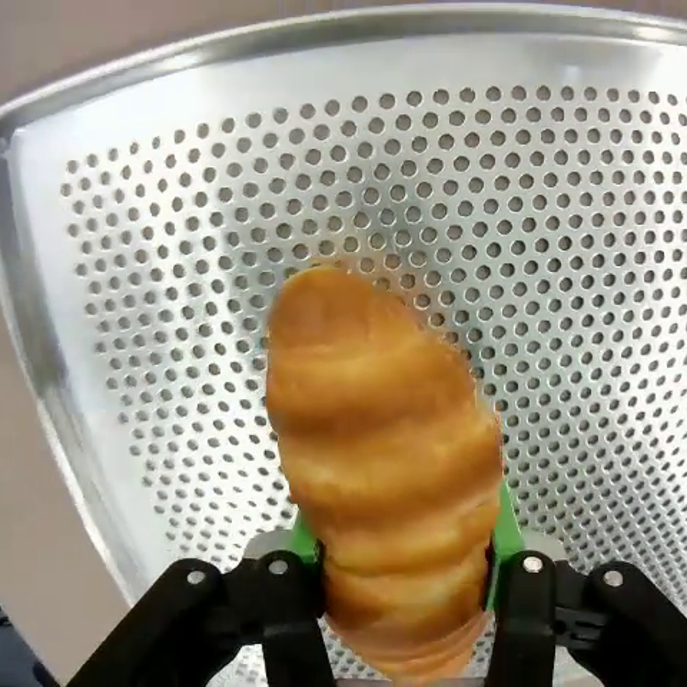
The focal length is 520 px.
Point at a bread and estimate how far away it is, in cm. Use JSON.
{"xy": [390, 437], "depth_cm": 10.5}
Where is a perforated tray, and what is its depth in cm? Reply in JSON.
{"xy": [580, 185], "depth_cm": 15.5}
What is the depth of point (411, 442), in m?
0.10
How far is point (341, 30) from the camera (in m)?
0.13
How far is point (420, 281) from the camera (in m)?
0.16
